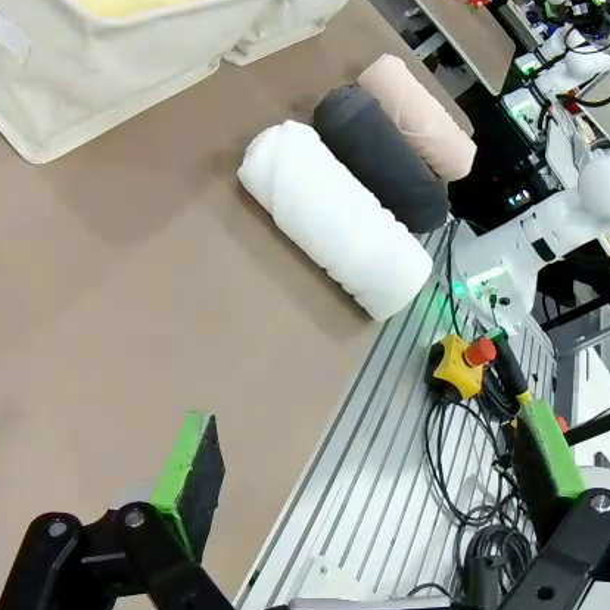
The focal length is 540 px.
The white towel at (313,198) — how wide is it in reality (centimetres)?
8.2 cm

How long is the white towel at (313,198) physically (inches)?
8.2 in

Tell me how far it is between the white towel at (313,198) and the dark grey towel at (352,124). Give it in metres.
0.168 m

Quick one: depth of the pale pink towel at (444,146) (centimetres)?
77.3 cm

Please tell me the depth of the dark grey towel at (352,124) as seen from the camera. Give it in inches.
23.7 in

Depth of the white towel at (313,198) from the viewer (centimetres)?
47.3 cm

